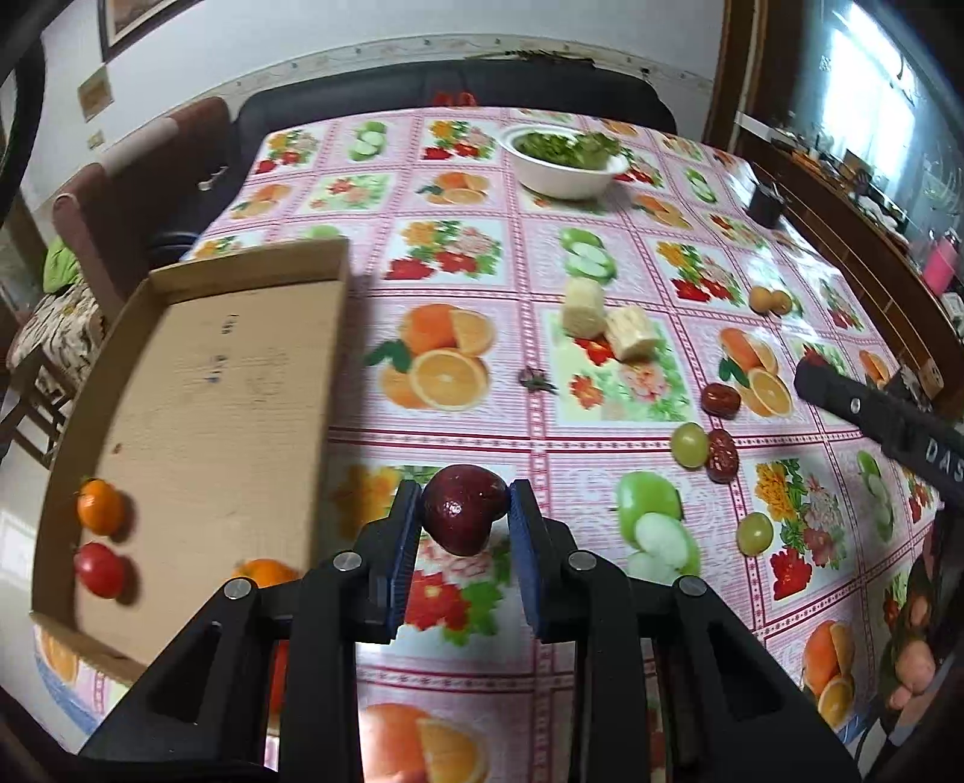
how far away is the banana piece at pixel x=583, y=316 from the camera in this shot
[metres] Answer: Maybe 0.224m.
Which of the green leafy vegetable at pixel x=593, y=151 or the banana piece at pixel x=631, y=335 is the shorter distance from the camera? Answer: The banana piece is closer to the camera.
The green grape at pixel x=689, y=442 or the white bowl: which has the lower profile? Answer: It's the green grape.
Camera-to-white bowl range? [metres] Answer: That's 0.325m.
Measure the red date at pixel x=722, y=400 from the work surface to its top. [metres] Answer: Its top is 0.016m up.
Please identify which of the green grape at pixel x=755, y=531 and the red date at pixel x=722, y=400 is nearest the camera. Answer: The green grape is the nearer one.
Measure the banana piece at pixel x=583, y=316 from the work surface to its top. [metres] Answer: Its top is 0.028m up.
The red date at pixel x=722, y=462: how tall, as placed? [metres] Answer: I'd say 0.018m.
